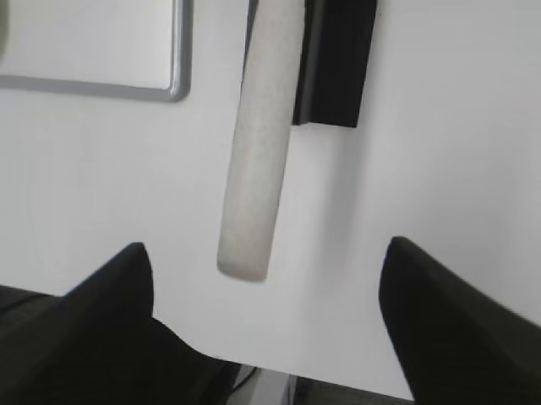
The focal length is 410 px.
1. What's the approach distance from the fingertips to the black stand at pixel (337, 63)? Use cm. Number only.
16.3
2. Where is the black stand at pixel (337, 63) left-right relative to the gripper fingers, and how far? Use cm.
right: 4.6
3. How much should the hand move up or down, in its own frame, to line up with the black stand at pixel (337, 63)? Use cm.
up: 3.7
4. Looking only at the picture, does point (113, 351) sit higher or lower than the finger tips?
lower
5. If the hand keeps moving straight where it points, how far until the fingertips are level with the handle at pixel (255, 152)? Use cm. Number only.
2.8
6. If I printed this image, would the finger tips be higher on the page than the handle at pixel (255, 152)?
no
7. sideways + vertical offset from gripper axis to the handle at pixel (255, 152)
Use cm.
left: 0.3, up: 2.8
